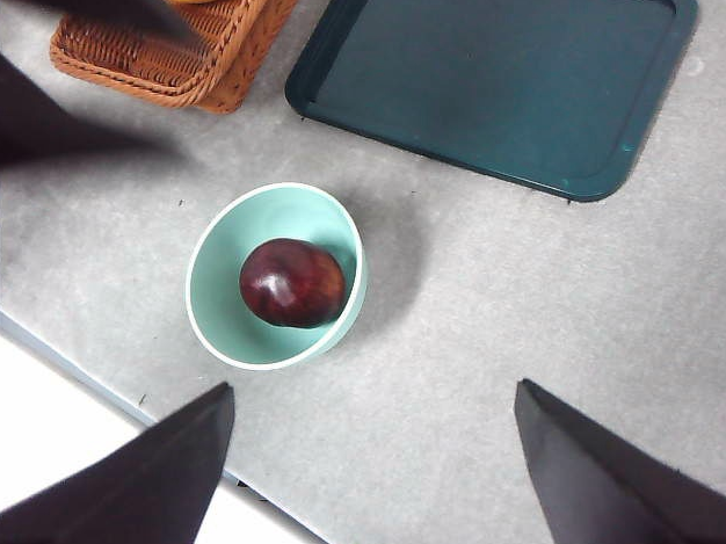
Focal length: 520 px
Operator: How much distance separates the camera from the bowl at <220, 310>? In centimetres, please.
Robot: The camera is 35.0 cm from the bowl at <220, 310>.
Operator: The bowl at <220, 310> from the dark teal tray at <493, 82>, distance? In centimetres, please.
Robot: Roughly 24.7 cm in a straight line.
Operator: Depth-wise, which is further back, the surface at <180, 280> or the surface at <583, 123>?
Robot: That would be the surface at <180, 280>.
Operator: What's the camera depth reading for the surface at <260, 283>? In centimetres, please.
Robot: Somewhere near 31.9 cm.
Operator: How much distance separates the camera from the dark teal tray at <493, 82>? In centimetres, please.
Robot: Looks like 37.1 cm.
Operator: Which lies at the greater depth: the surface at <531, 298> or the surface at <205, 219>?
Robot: The surface at <205, 219>, by depth.
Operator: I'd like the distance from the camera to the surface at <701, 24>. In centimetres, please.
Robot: Its depth is about 33.7 cm.
